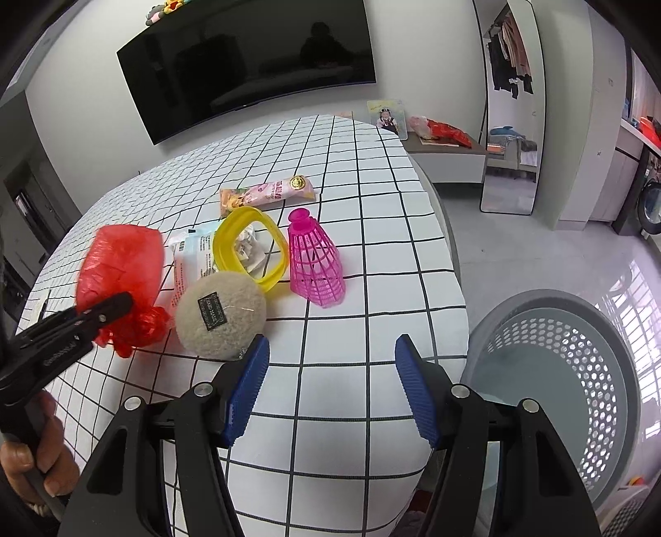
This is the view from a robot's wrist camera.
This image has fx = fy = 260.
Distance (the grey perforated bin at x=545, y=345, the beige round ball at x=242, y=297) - 0.346 m.
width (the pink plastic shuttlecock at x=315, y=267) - 0.038 m.
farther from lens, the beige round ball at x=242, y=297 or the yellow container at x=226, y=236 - The yellow container.
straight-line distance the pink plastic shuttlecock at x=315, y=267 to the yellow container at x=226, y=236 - 0.087 m.
